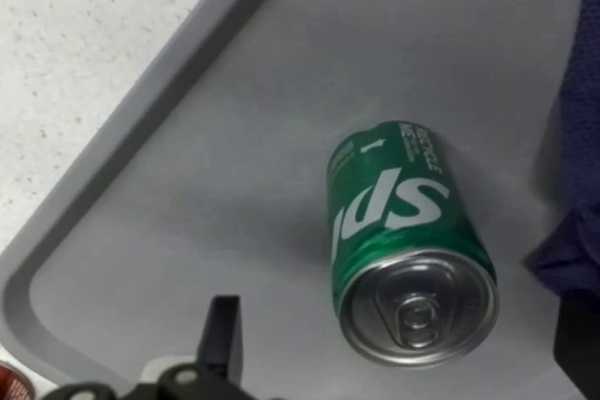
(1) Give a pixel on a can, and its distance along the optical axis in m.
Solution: (x=392, y=201), 0.209 metres
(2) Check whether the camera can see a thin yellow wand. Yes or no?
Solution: no
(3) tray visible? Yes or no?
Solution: yes
